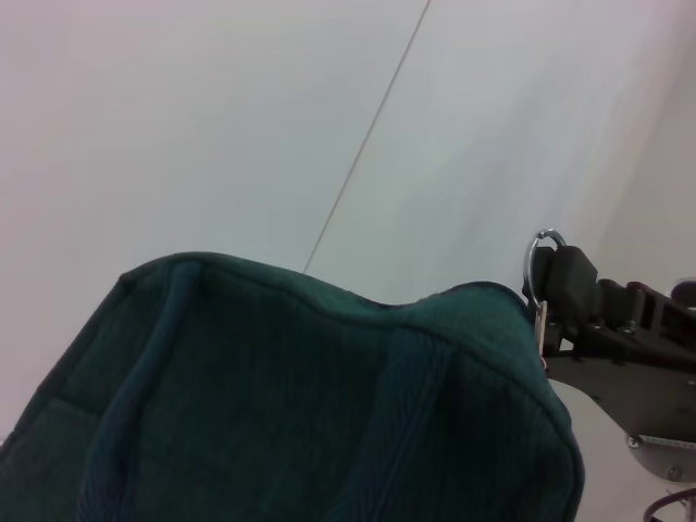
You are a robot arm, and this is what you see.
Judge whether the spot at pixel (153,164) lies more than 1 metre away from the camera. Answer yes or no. No.
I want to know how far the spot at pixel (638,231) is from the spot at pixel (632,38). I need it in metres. Roughly 0.496 metres.
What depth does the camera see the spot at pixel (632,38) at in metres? Roughly 1.182 metres.
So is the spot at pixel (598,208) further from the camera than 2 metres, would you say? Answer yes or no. No.
